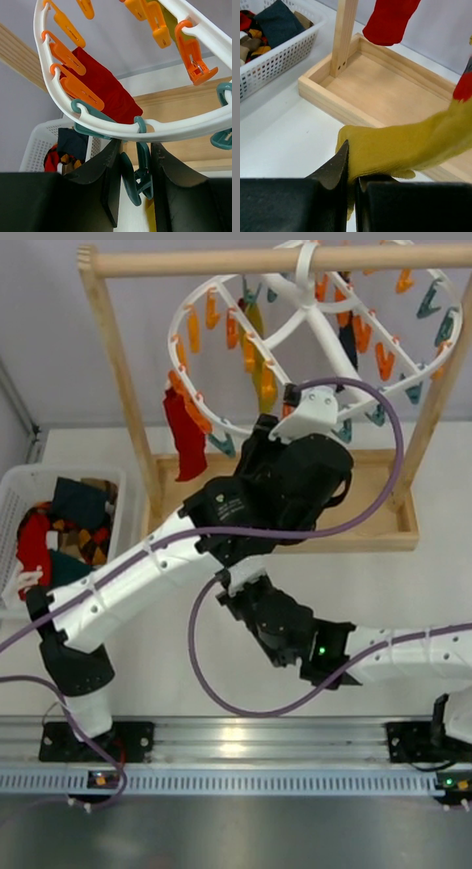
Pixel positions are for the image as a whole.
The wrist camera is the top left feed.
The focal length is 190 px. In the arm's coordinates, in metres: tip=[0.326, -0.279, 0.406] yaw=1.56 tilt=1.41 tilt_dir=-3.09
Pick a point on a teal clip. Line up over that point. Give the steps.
Teal clip: pixel (142, 176)
Where the gripper would land: (135, 140)
Gap right in the image ≈ 0.005 m
Gap up in the image ≈ -0.029 m
Image right, in the arm's axes = (cos(yaw), sin(yaw)) = (cos(1.56), sin(1.56)) = (0.011, 1.000)
Image up, in the arm's axes = (-sin(yaw), cos(yaw)) = (-1.000, 0.011)
Move = gap right × image right + gap up × image up = 0.005 × (0.011, 1.000) + (-0.029) × (-1.000, 0.011) = (0.029, 0.005) m
Goal = tip + move = (0.326, -0.279) + (0.029, 0.005) = (0.355, -0.274) m
Distance to move = √(0.029² + 0.005²) = 0.029 m
Lined up already (within 0.02 m)? 0.029 ≥ 0.02, so no
